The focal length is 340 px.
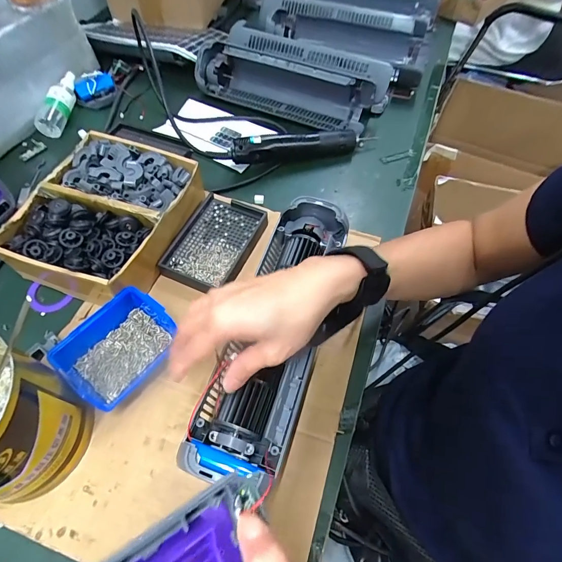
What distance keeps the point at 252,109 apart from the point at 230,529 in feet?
2.024

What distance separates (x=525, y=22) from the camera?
133.2 centimetres

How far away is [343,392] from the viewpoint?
1.172ft

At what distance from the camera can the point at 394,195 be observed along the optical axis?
524 millimetres

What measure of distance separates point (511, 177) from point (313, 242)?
829mm

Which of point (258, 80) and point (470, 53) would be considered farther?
point (470, 53)

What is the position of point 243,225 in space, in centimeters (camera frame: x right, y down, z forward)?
(-5.2, -7.3, 46.0)

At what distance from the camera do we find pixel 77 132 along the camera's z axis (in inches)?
22.78

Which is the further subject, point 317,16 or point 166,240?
point 317,16

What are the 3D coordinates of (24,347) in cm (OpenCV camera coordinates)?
(-29.0, 7.6, 36.7)

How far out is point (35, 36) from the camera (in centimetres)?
54.1

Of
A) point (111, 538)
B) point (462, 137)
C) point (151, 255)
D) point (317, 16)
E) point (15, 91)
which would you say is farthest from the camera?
point (462, 137)

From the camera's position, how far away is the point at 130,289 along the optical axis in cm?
36.3

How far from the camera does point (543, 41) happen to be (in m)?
1.354

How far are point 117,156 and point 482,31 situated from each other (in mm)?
1455

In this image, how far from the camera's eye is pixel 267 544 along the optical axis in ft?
0.601

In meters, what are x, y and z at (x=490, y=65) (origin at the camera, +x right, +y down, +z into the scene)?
(0.789, -0.810, 1.379)

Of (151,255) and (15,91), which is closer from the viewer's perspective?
(151,255)

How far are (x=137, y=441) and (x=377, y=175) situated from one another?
491 millimetres

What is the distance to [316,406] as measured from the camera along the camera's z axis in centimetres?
35.2

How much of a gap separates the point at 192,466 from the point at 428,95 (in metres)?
0.739

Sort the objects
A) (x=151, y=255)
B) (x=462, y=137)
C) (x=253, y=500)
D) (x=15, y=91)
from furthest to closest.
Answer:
(x=462, y=137), (x=15, y=91), (x=151, y=255), (x=253, y=500)

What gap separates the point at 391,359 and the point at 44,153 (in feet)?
2.151
